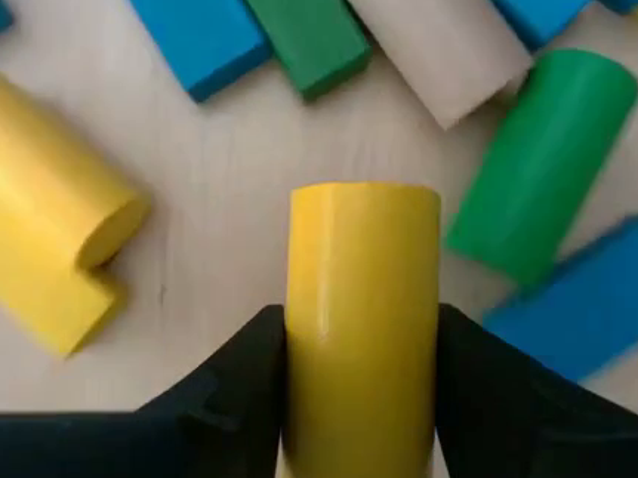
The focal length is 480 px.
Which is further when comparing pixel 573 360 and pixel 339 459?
pixel 573 360

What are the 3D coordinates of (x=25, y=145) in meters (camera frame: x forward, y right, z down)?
(0.126, -0.079, -0.025)

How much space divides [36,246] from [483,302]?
0.134 metres

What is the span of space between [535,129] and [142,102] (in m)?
0.117

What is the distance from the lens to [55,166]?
0.415 feet

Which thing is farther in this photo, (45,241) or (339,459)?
(45,241)

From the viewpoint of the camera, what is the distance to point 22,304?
0.134 m

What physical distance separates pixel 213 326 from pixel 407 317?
0.088 metres

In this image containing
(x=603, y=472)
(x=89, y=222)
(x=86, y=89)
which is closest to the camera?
(x=603, y=472)

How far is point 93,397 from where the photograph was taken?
152mm

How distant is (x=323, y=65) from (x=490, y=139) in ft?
0.190

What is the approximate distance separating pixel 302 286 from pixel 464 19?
3.50 inches

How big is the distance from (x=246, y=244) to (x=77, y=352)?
0.066 meters

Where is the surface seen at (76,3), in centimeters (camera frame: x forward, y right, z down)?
(15.1, -7.9, -7.6)

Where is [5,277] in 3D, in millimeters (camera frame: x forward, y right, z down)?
(134, -91, 11)

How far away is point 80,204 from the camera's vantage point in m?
0.124

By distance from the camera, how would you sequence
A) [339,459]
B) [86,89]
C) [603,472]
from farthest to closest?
[86,89]
[339,459]
[603,472]

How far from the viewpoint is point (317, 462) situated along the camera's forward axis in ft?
0.261

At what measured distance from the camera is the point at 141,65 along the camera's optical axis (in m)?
0.152

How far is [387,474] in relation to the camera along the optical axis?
7.8cm

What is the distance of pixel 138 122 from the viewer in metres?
0.152

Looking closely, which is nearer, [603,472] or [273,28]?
[603,472]

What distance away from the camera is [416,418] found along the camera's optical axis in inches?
3.20
